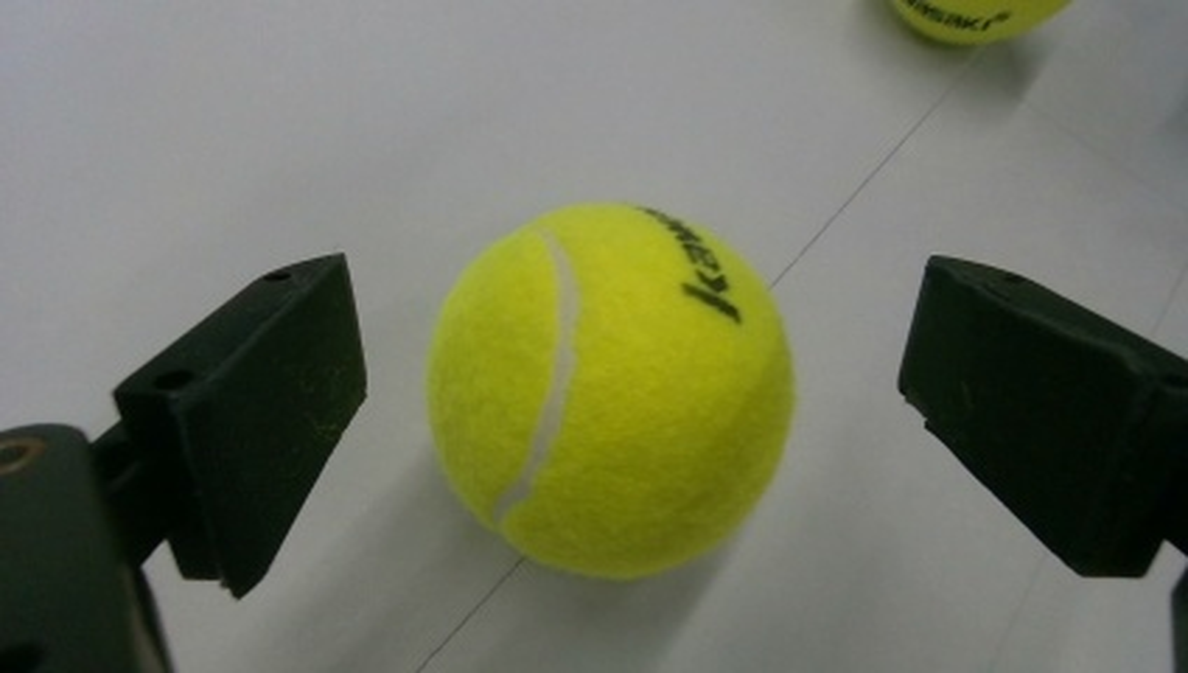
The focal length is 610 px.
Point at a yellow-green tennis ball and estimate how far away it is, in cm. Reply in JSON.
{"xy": [612, 363], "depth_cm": 8.2}
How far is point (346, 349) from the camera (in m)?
0.090
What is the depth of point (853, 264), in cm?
17.4
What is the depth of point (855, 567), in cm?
13.9
